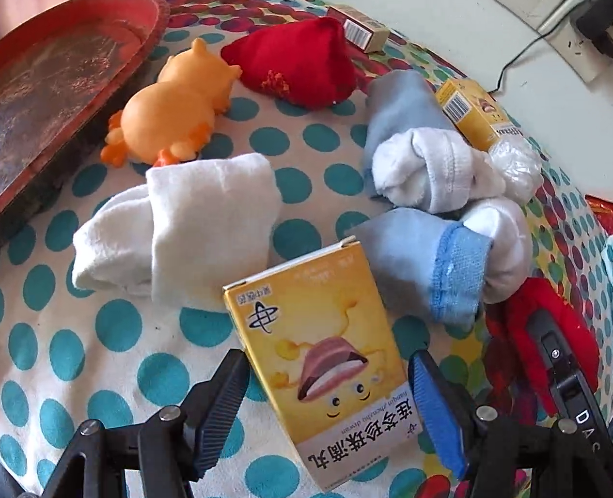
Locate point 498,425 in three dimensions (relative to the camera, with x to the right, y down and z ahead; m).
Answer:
(0.052, 0.047, 0.057)

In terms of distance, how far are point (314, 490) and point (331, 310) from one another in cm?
9.1

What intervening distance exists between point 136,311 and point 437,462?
17.4 cm

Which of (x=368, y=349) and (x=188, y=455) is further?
(x=368, y=349)

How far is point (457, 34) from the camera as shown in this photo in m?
0.247

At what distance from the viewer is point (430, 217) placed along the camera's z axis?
0.423 ft

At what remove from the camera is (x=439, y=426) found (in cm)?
7.1

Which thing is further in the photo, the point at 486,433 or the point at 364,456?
the point at 364,456

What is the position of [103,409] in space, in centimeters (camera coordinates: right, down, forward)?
(-9.5, 7.0, 9.8)

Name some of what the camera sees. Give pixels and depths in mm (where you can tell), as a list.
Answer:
- rolled white sock [178, 234]: 91 mm
- blue sock roll [430, 258]: 114 mm
- red round tray [27, 99]
- yellow medicine box [323, 360]: 97 mm
- orange toy duck [168, 108]: 117 mm

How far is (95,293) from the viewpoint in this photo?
116 mm

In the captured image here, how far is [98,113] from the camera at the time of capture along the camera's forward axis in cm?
12.4

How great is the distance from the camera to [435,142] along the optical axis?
0.417 ft

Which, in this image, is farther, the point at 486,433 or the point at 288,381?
the point at 288,381

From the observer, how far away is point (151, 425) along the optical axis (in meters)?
0.063

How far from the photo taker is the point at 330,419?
93mm

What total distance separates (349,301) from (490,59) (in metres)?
0.346

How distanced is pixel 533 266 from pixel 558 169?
20.6cm
